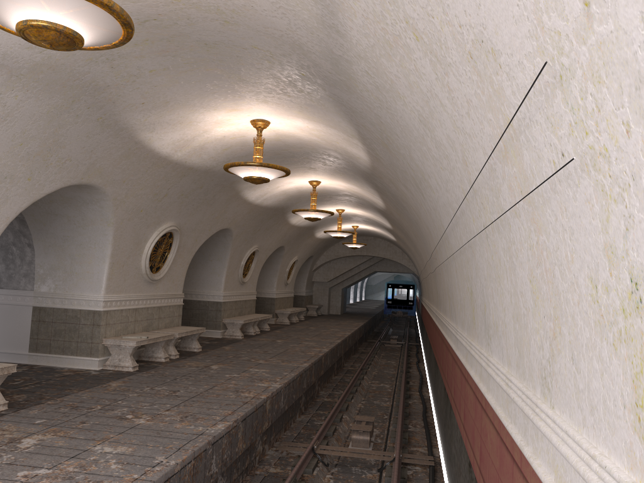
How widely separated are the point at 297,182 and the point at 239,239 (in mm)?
2869

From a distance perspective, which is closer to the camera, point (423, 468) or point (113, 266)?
point (423, 468)

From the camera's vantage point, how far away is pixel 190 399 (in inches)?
290

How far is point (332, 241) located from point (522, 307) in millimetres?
23744

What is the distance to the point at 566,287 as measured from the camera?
166 cm

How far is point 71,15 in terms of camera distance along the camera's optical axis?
3410mm

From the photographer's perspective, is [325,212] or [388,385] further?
[388,385]

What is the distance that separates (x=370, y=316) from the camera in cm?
2927

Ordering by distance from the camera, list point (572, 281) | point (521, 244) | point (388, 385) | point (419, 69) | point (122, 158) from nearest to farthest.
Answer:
point (572, 281), point (521, 244), point (419, 69), point (122, 158), point (388, 385)

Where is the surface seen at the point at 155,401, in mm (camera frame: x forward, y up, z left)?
(7155, -2053, 2142)

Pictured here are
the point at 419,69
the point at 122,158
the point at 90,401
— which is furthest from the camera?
the point at 122,158

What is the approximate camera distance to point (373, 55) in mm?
3794

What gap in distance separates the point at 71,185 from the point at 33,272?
2821 millimetres

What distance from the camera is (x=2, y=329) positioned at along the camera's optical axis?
957cm

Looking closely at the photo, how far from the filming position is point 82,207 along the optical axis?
29.0ft

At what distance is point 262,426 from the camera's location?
25.1ft

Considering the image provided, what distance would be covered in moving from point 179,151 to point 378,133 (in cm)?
409

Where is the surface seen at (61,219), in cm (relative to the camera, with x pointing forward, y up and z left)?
(915, 36, 427)

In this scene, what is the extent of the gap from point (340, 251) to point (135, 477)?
913 inches

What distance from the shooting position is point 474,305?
4.22 metres

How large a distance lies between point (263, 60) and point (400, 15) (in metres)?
3.41

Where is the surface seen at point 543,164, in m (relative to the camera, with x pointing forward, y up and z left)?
(1.67, 0.23, -0.66)

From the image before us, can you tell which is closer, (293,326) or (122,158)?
(122,158)
